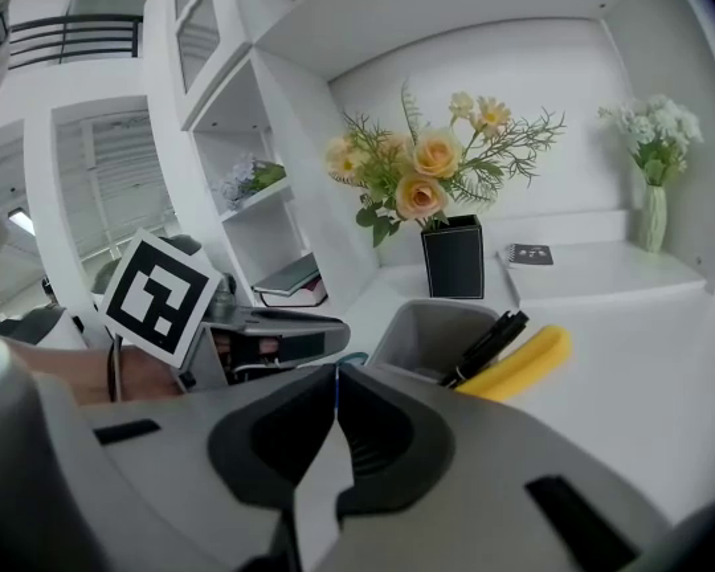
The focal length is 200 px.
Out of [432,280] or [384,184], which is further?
[432,280]

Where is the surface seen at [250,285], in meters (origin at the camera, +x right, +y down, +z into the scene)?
(-0.280, 0.002, 0.486)

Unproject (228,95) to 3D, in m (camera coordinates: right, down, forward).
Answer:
(-0.254, -0.382, 0.252)

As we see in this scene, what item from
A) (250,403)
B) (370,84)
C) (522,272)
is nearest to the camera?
(250,403)

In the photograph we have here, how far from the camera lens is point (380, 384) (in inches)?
3.30

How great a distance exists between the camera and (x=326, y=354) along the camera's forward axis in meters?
0.170

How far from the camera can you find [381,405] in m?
0.074

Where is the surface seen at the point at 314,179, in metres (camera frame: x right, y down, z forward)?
(-0.073, -0.184, 0.313)

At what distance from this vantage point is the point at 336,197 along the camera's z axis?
1.214 feet

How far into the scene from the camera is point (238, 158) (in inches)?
16.75

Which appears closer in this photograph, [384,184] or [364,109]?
[384,184]

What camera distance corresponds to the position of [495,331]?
10.6 centimetres

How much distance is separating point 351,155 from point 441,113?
0.338 m

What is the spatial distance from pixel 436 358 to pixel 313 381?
0.516 ft

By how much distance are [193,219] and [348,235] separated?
1.078 meters

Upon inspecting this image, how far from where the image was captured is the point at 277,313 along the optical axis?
0.608 ft

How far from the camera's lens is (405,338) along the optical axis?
198 mm

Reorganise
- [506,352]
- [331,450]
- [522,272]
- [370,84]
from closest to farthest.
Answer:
[331,450] < [506,352] < [522,272] < [370,84]

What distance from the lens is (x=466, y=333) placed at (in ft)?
0.552

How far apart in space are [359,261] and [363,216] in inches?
7.04

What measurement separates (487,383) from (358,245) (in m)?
0.382

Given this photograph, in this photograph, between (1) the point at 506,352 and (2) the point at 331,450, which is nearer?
(2) the point at 331,450

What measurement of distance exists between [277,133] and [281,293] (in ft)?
0.934
